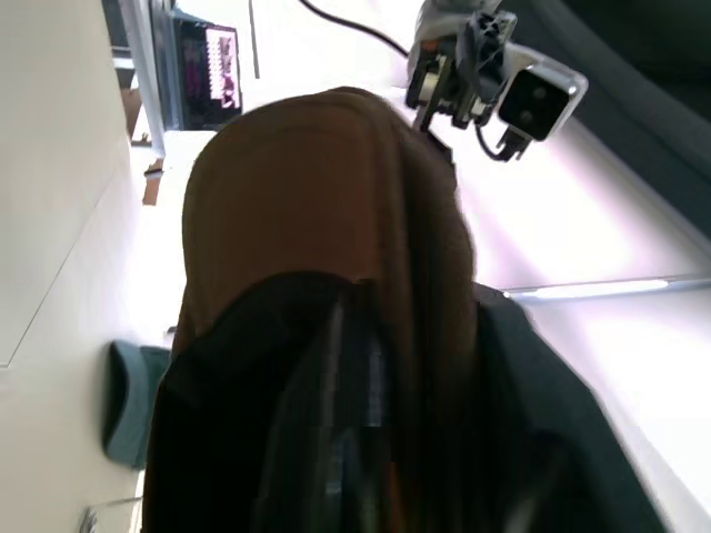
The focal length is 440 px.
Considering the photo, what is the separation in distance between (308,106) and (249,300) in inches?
1.99

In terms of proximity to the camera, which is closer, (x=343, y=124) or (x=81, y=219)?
(x=343, y=124)

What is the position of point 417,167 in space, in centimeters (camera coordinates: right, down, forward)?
(1.3, -2.0, 8.6)

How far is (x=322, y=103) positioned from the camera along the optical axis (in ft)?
0.348

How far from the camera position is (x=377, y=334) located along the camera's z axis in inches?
3.00

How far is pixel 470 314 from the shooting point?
7.4 centimetres

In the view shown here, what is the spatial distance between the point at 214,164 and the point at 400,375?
0.088 meters

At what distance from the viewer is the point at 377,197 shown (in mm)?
87

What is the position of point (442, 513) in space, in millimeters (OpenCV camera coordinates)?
(15, 41, 72)

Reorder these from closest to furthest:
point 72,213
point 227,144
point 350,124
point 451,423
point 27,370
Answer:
point 451,423
point 350,124
point 227,144
point 27,370
point 72,213

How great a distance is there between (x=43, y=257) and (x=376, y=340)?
46.5cm

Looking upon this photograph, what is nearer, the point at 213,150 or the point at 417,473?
the point at 417,473

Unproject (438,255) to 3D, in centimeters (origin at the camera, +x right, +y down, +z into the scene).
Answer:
(1.6, -0.2, 7.8)

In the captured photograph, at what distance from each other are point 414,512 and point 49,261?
0.479 m

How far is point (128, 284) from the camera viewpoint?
0.738 meters

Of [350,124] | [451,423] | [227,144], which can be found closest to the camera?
[451,423]

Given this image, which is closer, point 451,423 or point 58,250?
point 451,423

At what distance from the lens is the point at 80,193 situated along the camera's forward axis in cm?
53.6

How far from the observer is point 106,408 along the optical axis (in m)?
0.574

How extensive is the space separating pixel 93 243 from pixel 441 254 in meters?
0.606

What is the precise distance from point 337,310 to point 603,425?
44 mm

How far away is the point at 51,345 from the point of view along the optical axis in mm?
427

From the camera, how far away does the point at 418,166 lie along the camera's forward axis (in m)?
0.086
